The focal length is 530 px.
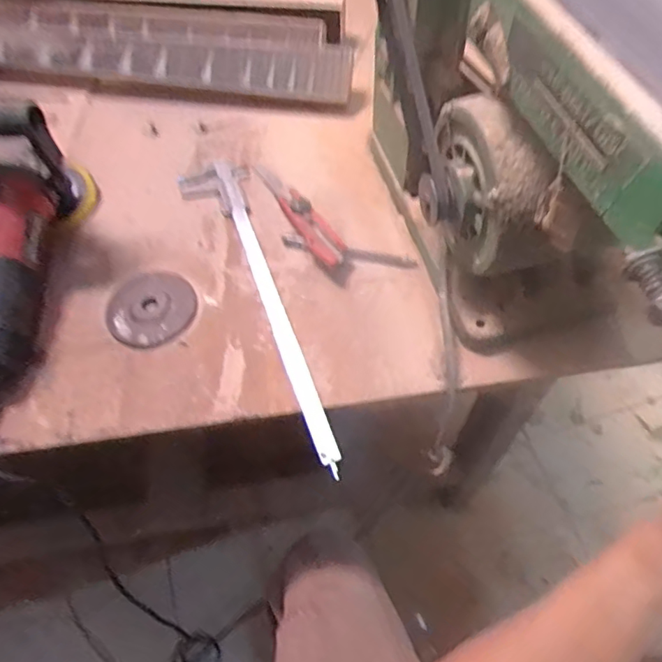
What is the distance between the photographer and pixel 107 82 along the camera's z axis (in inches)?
27.99

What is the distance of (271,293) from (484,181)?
9.26 inches

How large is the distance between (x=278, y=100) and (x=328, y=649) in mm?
638

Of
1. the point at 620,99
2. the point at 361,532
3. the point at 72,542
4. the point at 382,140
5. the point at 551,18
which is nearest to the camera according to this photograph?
the point at 620,99

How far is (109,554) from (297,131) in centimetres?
79.3

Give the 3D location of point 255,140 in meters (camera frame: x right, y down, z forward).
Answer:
(-0.096, -0.243, 0.681)

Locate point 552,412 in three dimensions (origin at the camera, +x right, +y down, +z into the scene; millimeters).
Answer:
(493, 182, 1193)

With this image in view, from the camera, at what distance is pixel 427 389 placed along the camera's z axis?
1.589 feet

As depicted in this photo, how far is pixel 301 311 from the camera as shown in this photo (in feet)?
1.748

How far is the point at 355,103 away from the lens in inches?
26.79

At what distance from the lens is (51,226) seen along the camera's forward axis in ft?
1.800

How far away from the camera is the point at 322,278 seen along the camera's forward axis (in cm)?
55.6

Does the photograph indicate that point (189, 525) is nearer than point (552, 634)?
No

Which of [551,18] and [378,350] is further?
[378,350]

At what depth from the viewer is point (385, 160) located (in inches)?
24.10

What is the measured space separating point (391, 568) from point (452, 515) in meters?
0.166

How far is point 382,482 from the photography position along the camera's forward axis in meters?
1.064

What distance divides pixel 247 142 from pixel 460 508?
0.846 meters

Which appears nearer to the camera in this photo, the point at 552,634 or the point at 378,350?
the point at 552,634

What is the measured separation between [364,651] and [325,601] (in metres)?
0.062

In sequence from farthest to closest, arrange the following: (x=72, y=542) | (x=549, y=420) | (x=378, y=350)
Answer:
(x=549, y=420) → (x=72, y=542) → (x=378, y=350)

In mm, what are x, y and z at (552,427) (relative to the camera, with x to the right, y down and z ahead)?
(493, 213, 1188)

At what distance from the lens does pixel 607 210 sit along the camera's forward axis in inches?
11.71
